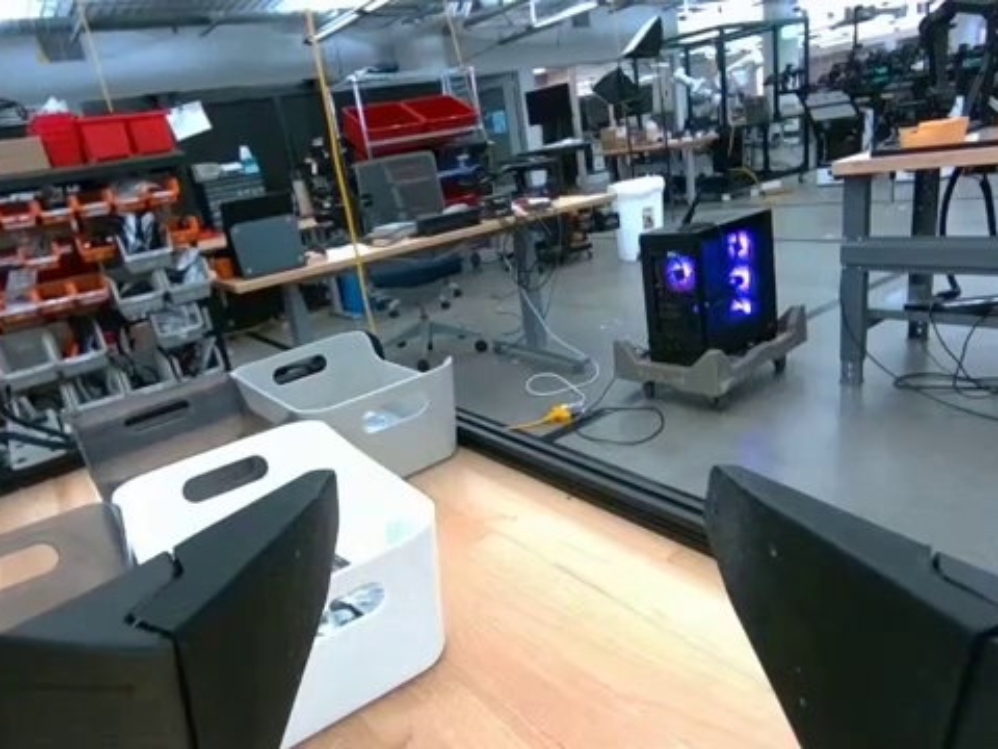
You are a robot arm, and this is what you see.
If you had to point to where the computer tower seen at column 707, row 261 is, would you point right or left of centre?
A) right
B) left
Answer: A
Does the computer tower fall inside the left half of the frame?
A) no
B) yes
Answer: A
